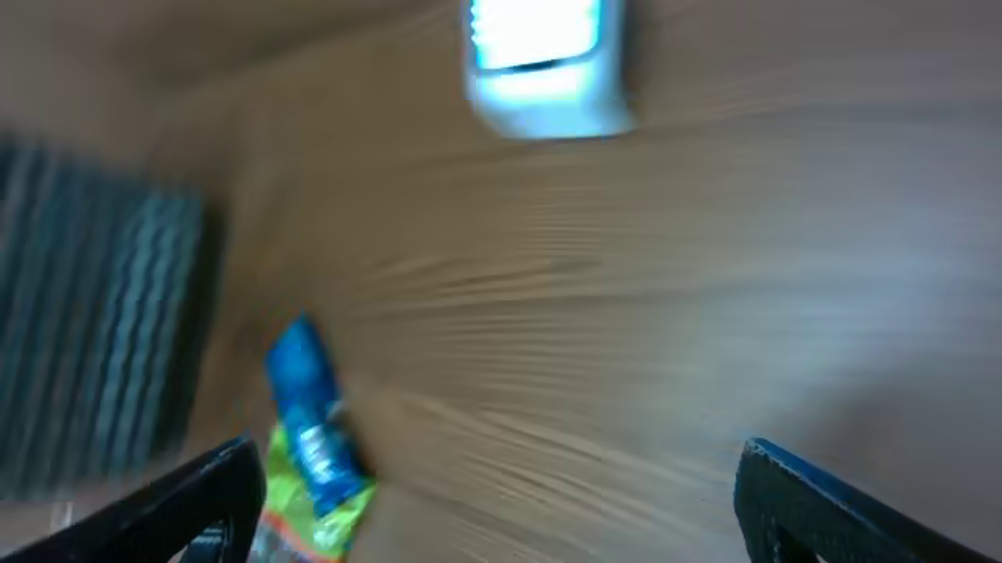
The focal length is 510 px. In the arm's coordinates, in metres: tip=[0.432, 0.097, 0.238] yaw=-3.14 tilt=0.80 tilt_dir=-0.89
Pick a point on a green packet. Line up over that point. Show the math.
Green packet: at (318, 538)
Where the gripper would land: (724, 398)
Gap right in the picture ≈ -0.339 m
Gap up in the picture ≈ -0.136 m
Picture right, in the arm's axes = (cos(yaw), sin(yaw)) = (cos(-3.14), sin(-3.14)) = (-1.000, -0.002)
Picture up, in the arm's axes = (-sin(yaw), cos(yaw)) = (0.002, -1.000)
Move = gap right × picture right + gap up × picture up = -0.339 × (-1.000, -0.002) + (-0.136) × (0.002, -1.000) = (0.339, 0.137) m
Target = tip + move = (0.432, 0.097) + (0.339, 0.137) = (0.771, 0.234) m
Length of the move = √(0.339² + 0.137²) = 0.366 m
Lined up already (within 0.02 m)? 0.366 ≥ 0.02, so no
